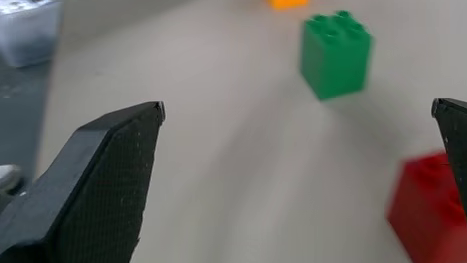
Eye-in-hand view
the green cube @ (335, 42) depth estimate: 217 millimetres.
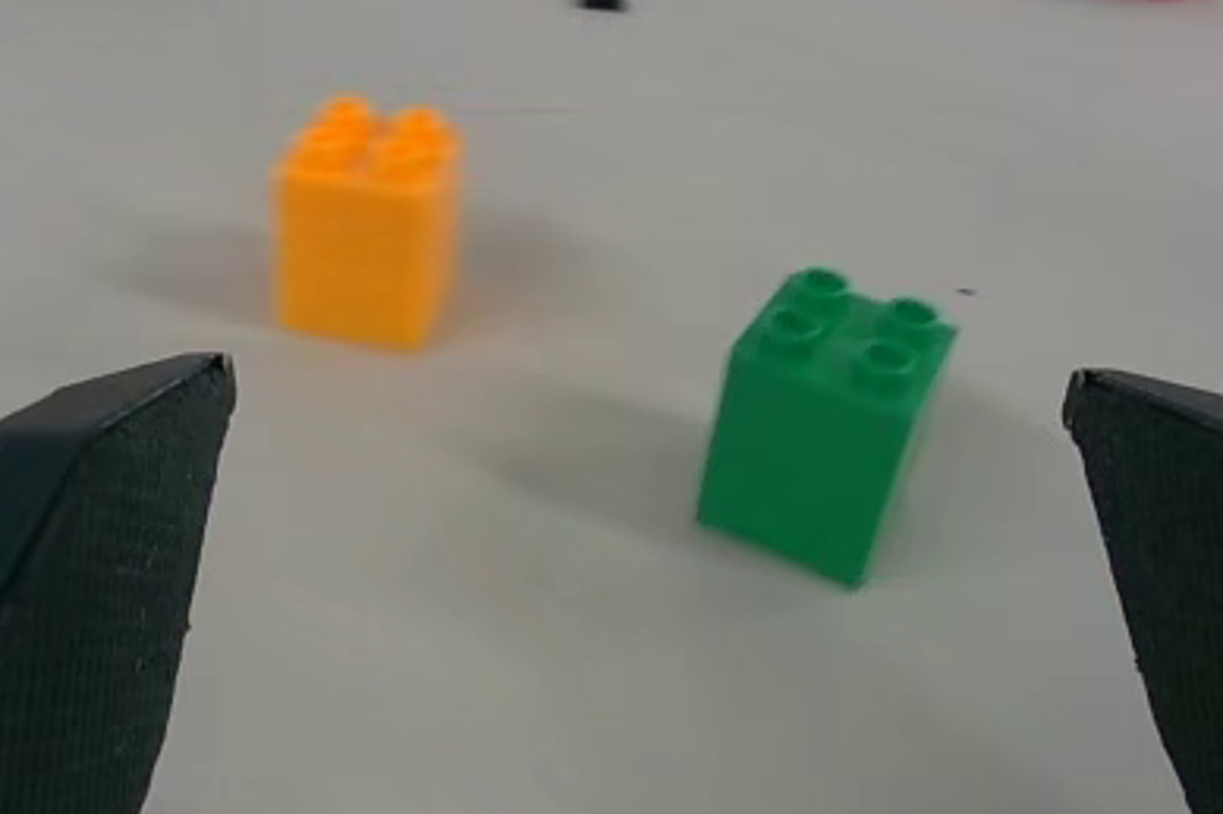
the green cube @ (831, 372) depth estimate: 203 millimetres.
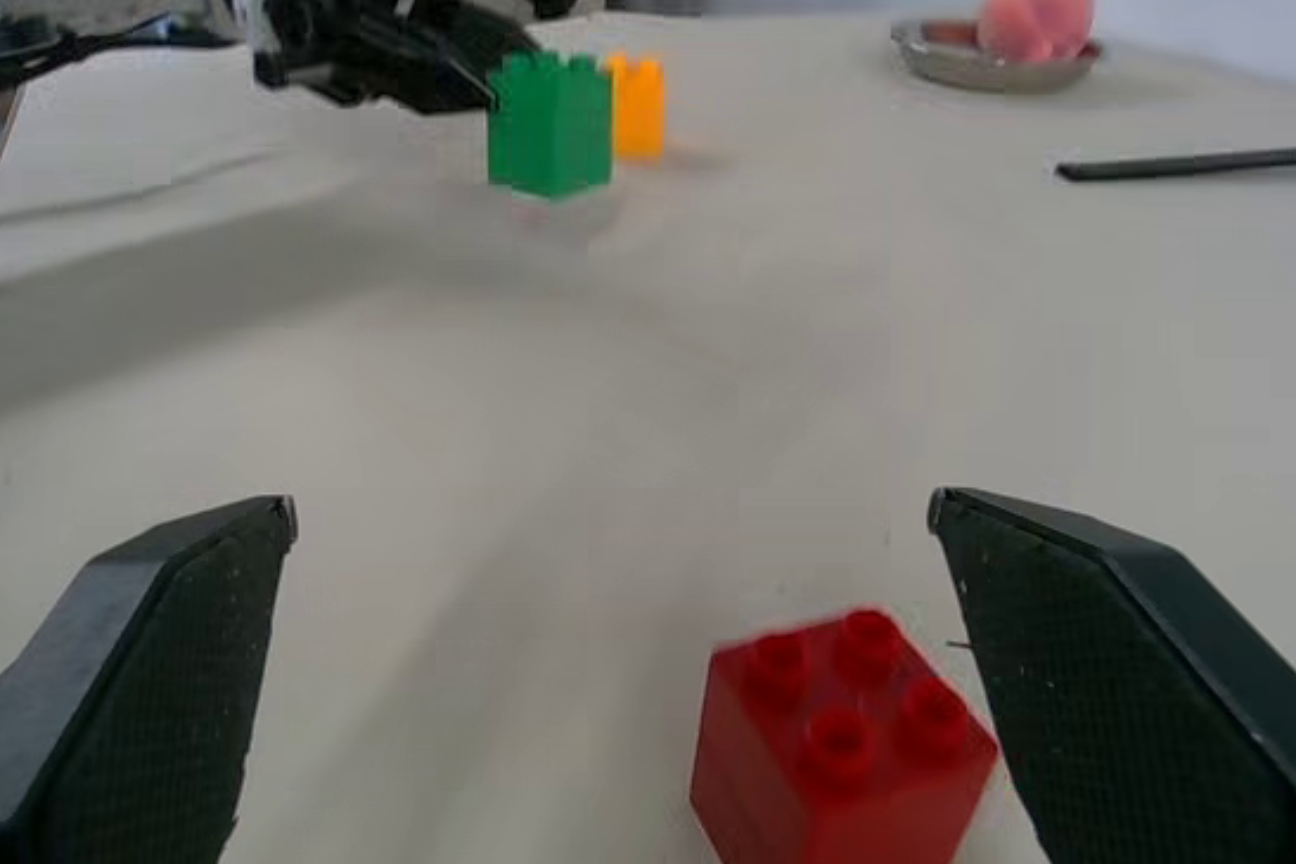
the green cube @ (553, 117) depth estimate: 359 millimetres.
